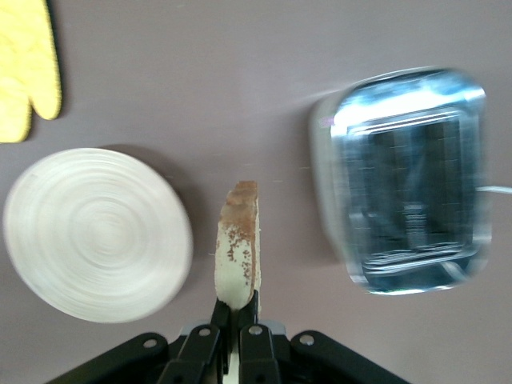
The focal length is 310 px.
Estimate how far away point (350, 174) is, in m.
0.33
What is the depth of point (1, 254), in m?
0.56
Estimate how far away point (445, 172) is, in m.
0.35
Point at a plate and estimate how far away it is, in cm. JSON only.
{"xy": [98, 234], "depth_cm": 53.1}
